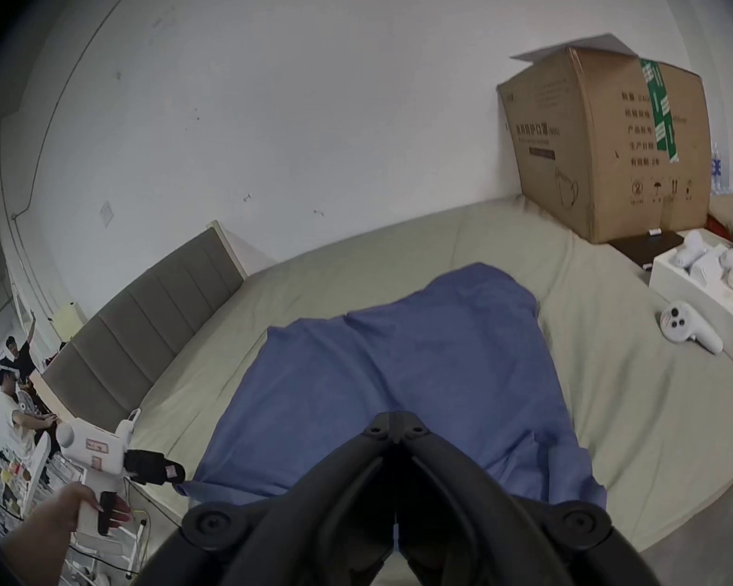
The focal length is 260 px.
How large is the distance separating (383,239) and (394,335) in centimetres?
61.7

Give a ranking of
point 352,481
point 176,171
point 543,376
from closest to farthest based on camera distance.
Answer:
point 352,481 < point 543,376 < point 176,171

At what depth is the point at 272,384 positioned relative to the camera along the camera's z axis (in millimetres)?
506

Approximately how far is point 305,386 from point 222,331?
599mm

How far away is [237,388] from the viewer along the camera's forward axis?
54.6 cm

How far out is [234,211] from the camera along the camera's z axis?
127.1 centimetres

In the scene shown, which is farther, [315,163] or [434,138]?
[315,163]

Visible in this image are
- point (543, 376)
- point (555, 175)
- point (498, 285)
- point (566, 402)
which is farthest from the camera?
point (555, 175)

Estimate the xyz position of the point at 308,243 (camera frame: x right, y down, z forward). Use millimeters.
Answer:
(-297, -249, 1309)

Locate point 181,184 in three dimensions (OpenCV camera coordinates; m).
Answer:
(-1.074, -0.631, 1.217)

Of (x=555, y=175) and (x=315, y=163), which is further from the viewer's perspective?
(x=315, y=163)

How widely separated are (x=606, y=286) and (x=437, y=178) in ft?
2.763

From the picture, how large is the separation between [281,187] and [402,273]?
32.43 inches

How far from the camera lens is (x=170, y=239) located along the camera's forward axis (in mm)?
1422

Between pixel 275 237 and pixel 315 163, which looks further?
pixel 275 237

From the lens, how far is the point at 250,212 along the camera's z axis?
4.145 ft

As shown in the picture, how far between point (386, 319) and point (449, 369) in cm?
18.3

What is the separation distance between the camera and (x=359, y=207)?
3.840 feet

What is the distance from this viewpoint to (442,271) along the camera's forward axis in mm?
639

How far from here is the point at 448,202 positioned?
1.086 metres

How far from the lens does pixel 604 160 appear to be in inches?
15.10

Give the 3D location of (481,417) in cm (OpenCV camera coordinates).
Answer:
(14.0, 15.5, 28.1)

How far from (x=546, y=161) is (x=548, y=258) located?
391mm
